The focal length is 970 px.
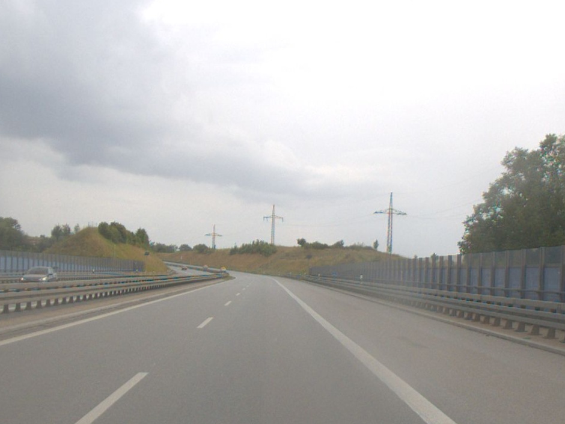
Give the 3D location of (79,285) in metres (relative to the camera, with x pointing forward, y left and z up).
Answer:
(37.98, 7.95, -2.77)

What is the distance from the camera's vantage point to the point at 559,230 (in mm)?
40994

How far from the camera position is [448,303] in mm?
33972

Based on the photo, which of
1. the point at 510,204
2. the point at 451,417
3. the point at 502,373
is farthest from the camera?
the point at 510,204

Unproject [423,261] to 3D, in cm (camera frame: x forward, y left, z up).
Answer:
(4951, -721, -242)

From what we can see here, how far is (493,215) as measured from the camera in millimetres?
48697

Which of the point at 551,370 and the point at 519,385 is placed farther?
the point at 551,370

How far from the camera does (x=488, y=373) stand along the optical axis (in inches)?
586

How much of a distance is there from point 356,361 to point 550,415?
257 inches

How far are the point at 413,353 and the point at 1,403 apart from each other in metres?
9.50

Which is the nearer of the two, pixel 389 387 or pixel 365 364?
pixel 389 387

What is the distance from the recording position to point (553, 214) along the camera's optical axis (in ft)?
139

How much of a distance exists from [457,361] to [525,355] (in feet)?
6.69

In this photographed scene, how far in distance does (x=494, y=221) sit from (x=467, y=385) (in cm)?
3589

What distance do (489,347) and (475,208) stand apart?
2941 cm

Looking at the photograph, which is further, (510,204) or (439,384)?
(510,204)

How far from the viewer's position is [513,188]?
47.4 meters

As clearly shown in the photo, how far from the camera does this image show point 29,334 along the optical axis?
22551mm

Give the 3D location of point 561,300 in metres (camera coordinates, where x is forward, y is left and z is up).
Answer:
(25.59, -7.39, -2.23)

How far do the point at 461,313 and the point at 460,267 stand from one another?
6714 mm

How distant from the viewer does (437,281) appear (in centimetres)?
4546

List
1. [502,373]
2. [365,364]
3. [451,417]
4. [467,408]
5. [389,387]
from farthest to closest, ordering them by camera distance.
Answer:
[365,364] > [502,373] > [389,387] > [467,408] > [451,417]

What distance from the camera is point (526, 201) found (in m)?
43.7
